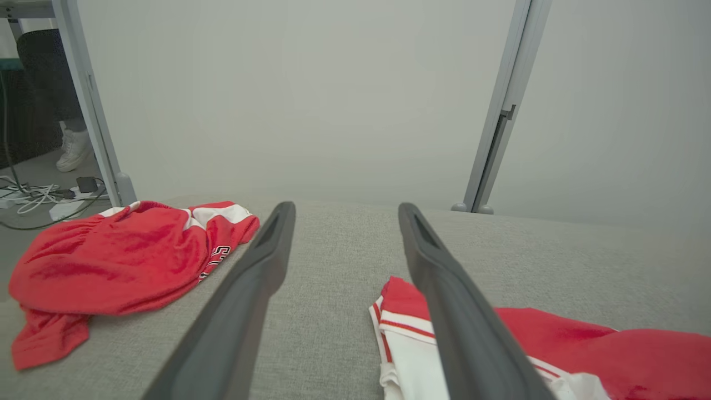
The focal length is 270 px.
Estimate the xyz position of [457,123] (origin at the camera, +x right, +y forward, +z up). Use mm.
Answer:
(244, 643, 167)

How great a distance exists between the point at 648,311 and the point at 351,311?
0.297 meters

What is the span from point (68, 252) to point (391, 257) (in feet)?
1.071

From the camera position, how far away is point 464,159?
681mm

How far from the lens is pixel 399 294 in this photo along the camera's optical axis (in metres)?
0.244

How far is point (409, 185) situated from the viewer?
2.371ft

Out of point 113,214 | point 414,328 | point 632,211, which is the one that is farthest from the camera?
point 632,211

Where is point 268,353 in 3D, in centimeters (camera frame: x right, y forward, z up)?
(-6.6, 20.6, -12.2)

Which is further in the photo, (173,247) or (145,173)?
(145,173)

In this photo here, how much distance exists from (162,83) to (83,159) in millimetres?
1221

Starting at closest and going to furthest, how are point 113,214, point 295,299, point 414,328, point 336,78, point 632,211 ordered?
point 414,328 < point 295,299 < point 113,214 < point 336,78 < point 632,211

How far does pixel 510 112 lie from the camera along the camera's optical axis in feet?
2.064

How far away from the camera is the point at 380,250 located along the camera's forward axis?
324 mm

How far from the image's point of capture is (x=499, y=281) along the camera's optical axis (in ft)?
0.935

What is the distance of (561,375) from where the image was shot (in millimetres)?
186

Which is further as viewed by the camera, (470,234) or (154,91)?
(154,91)

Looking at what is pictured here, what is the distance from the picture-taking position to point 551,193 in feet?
2.310

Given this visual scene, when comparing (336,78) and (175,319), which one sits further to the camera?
(336,78)

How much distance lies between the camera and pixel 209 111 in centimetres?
67.7

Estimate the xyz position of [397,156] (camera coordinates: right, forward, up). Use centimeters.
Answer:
(10.8, 69.1, 9.4)

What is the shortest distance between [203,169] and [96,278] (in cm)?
57.9

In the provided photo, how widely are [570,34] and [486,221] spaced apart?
47.3 cm

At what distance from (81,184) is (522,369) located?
1644mm
